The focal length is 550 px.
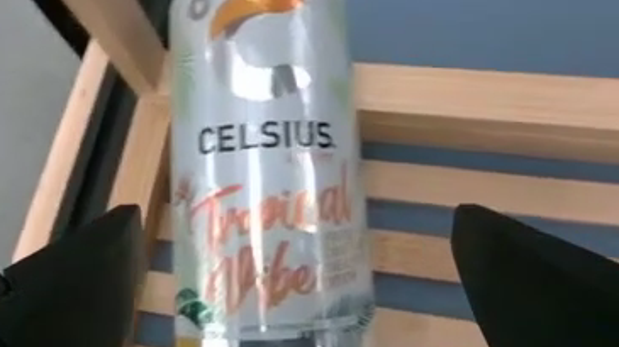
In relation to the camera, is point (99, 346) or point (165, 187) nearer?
point (99, 346)

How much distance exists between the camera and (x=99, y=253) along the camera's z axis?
0.267ft

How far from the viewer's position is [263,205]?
13.9 cm

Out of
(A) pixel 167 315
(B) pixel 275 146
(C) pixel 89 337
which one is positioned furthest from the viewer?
(A) pixel 167 315

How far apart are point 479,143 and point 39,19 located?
1.332 m

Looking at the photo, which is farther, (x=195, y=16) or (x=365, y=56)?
(x=365, y=56)

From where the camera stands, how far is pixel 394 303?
0.194 metres

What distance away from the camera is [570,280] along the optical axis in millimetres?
79

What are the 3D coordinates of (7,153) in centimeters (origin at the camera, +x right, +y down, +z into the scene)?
(-66.6, -4.3, 114.1)

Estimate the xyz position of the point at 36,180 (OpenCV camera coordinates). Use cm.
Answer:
(-58.2, 1.6, 111.4)

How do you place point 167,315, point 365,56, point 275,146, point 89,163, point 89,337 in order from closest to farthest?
point 89,337 → point 275,146 → point 167,315 → point 89,163 → point 365,56

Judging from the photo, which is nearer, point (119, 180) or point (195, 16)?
point (195, 16)

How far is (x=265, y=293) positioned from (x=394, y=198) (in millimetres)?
82

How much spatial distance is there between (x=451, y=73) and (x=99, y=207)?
0.140m

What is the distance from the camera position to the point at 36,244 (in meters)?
0.200

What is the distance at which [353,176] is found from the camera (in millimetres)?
153

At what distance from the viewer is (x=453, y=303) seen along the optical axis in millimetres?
192

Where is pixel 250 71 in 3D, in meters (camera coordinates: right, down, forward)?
(-0.016, -0.028, 0.146)

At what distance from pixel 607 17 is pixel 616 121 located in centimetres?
6.4

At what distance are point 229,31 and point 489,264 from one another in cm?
9.1

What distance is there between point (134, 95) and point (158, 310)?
9.1cm

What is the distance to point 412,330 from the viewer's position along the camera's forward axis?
0.620 ft

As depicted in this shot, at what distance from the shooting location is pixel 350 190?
151mm
